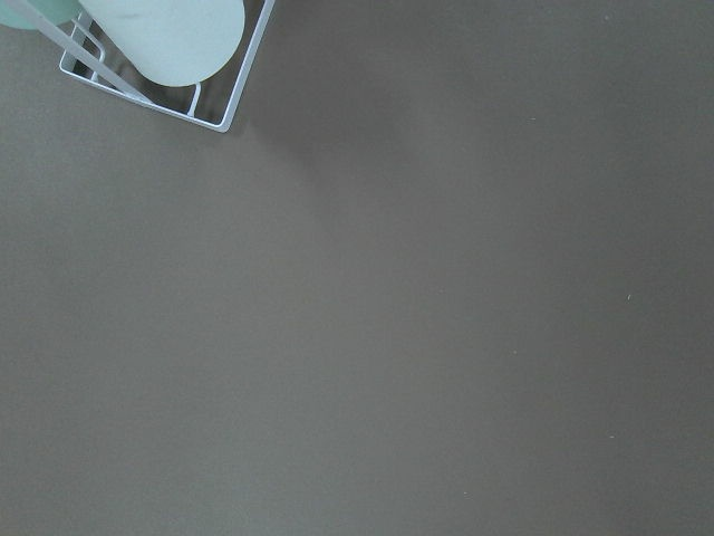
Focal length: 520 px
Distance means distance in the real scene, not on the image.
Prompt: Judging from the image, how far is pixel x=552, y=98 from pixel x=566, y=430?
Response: 0.242 meters.

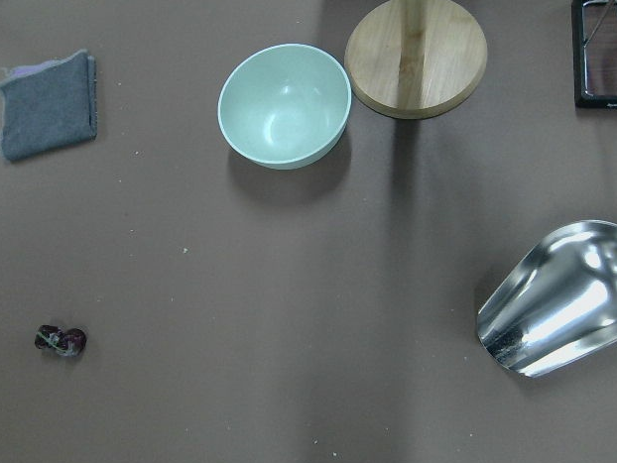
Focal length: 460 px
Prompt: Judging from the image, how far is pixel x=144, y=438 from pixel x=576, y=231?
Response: 0.437 meters.

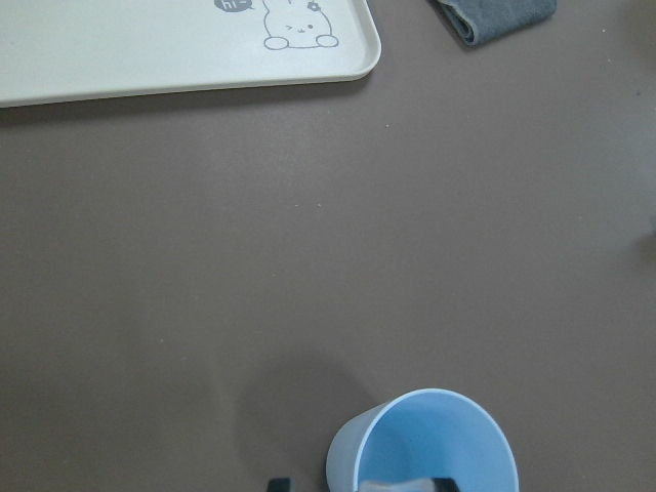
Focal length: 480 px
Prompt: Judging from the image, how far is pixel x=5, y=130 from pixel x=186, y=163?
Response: 0.104 meters.

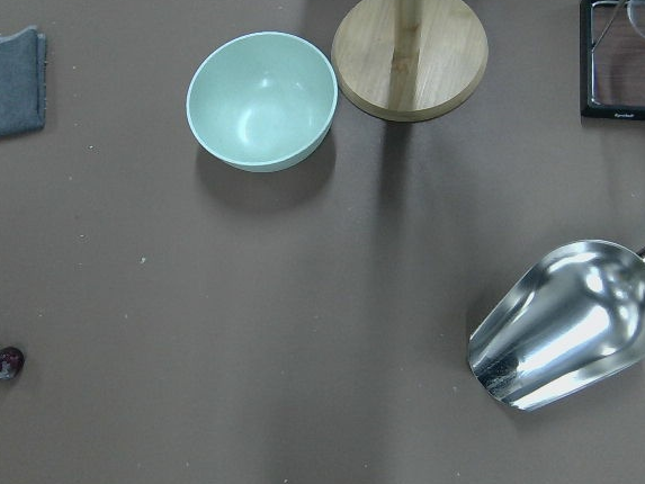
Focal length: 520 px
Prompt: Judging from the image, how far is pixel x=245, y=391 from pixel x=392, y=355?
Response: 0.126 meters.

